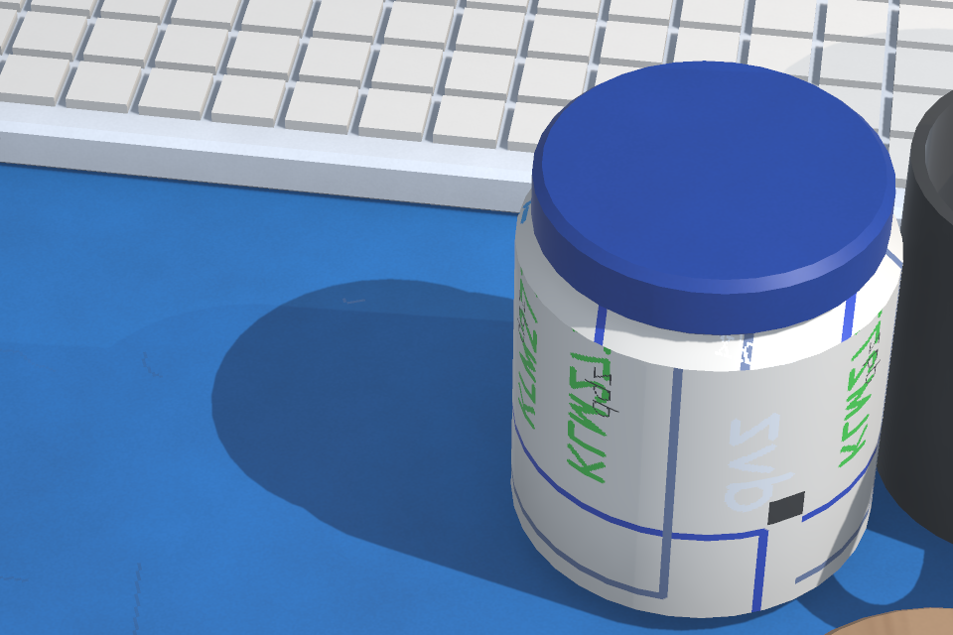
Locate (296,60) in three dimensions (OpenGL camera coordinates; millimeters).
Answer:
(-47, 67, -796)

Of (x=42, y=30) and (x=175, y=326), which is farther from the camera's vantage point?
(x=42, y=30)

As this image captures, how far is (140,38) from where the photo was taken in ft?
2.617

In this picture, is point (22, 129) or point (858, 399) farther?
point (22, 129)

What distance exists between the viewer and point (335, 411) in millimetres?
719

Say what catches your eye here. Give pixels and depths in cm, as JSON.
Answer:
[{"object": "jar", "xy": [702, 337], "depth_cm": 61.4}]

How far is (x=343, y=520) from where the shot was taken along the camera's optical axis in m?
0.692

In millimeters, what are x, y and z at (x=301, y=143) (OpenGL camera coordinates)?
(-44, 44, -770)

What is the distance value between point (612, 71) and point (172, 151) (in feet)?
0.378

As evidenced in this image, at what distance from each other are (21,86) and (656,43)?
16.5cm

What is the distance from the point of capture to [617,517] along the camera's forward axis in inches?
25.51

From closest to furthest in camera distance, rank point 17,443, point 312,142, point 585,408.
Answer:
1. point 585,408
2. point 17,443
3. point 312,142

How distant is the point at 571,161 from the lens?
63.1 centimetres

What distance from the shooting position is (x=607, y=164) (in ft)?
2.067

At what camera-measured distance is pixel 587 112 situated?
25.31 inches

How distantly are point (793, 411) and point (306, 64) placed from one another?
215mm

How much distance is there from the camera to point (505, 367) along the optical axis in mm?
730

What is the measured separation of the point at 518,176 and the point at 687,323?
0.161m
